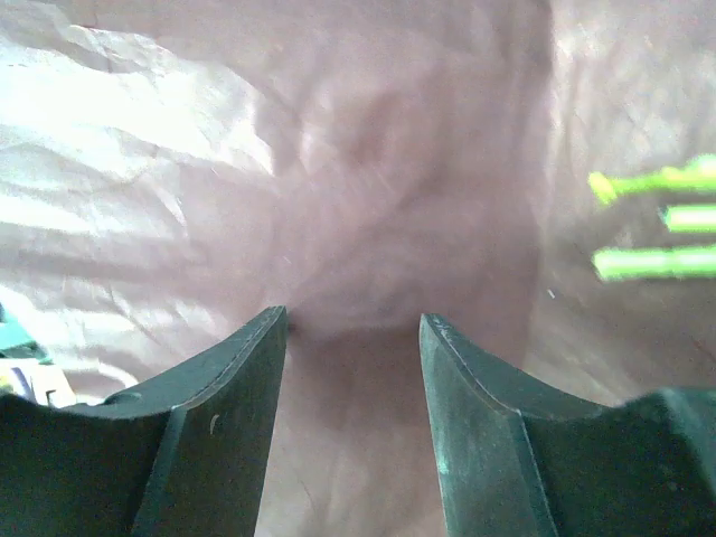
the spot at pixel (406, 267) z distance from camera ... 15.6 centimeters.
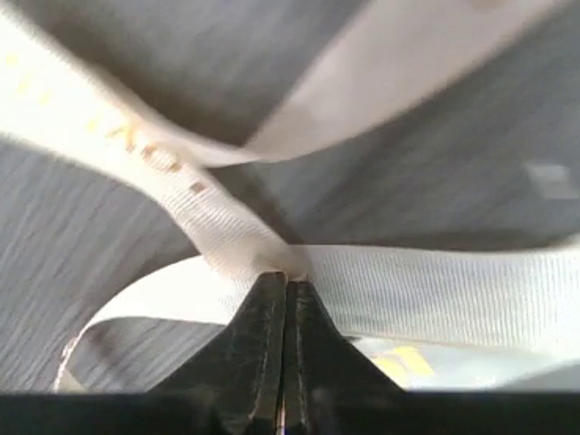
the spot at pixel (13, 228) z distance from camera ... 18.8 centimeters.
